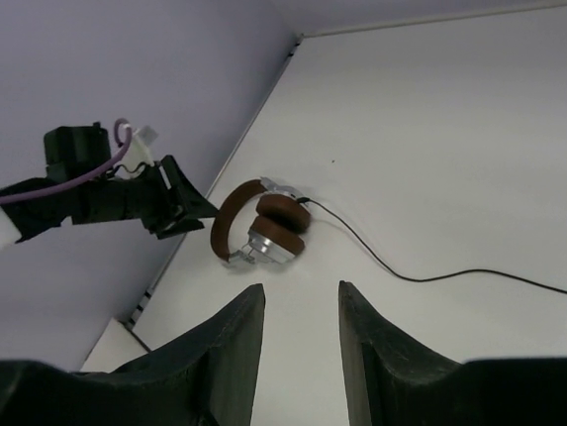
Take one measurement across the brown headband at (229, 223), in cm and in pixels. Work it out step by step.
Actual span ≈ 14.3 cm
Edges: (214, 252), (254, 179)
Apparent span = sqrt((254 - 214)^2 + (252 - 179)^2) = 83 px
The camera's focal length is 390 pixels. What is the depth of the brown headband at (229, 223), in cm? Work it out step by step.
Distance = focal length * actual span / apparent span = 390 * 14.3 / 83 = 67.2 cm
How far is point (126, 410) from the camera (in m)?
0.047
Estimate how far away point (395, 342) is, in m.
0.087
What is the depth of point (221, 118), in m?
0.821
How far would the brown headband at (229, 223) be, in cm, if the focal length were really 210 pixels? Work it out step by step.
Distance = focal length * actual span / apparent span = 210 * 14.3 / 83 = 36.2 cm
